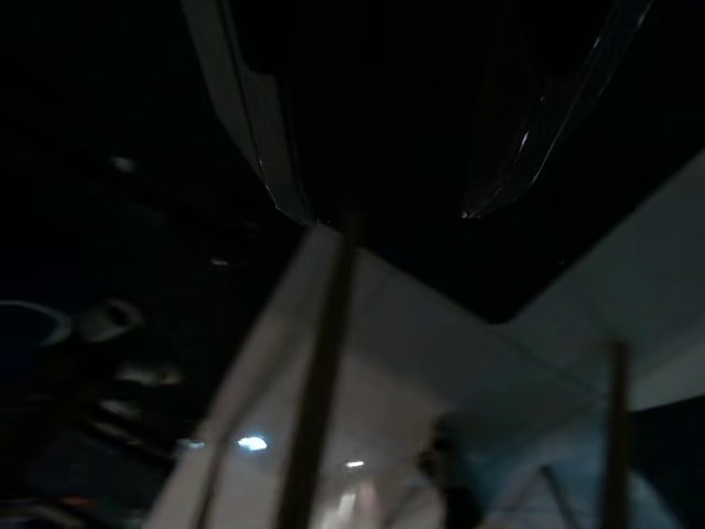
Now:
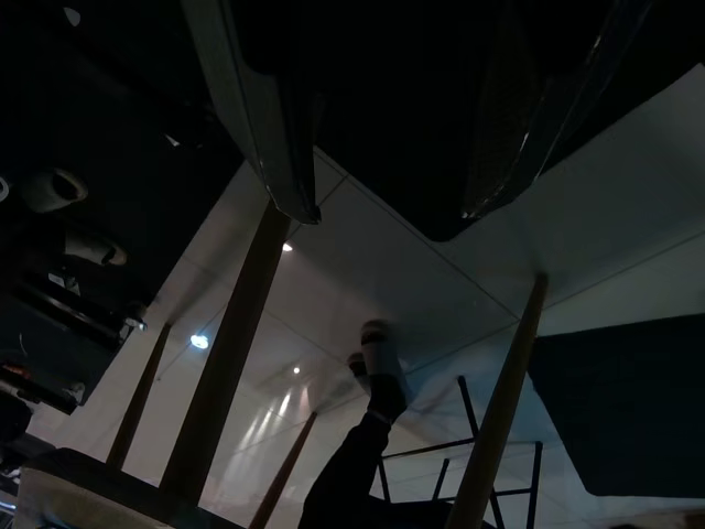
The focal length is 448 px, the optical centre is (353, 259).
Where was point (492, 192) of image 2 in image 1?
on the gripper
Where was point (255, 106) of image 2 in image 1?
on the gripper
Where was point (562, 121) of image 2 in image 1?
on the gripper
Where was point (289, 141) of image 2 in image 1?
on the gripper
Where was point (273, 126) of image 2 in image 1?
on the gripper
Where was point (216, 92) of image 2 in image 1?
on the gripper
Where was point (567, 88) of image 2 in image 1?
on the gripper
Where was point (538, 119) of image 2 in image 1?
on the gripper
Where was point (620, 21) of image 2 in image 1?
on the gripper
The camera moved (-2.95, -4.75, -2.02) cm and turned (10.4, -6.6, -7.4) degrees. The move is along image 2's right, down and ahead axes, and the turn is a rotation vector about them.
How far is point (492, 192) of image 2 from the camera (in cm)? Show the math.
Same point in image 1: it moves with the camera, so can't triangulate
Depth by eye ≈ 9.4 cm
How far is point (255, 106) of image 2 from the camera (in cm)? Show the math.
Same point in image 1: it moves with the camera, so can't triangulate
Depth by eye ≈ 6.9 cm
